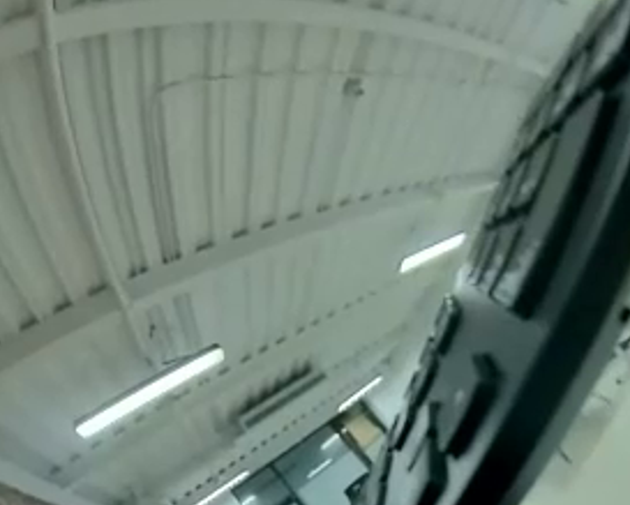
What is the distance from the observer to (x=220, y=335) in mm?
3193

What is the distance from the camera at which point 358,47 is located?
2170mm

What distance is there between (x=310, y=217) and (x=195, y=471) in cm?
363.1

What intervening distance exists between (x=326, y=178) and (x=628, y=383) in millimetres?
3250

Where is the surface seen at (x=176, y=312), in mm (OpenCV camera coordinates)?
(-1070, 416, 2671)

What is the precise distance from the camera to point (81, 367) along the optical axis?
2.324 metres

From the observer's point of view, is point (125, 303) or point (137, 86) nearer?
point (137, 86)

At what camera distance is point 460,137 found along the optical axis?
11.416 ft

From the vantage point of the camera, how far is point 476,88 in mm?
3070

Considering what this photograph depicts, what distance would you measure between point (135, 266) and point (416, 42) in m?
2.345

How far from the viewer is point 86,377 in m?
2.399

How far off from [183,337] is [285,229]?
124.0cm

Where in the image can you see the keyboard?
(550,252)

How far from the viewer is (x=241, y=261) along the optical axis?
2.480 metres

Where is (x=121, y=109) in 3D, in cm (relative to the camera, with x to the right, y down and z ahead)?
(-90.0, -69.4, 163.1)

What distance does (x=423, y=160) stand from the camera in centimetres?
338.5

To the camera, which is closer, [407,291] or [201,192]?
[201,192]

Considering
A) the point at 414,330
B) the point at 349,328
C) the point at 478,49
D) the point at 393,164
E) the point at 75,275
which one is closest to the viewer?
the point at 75,275
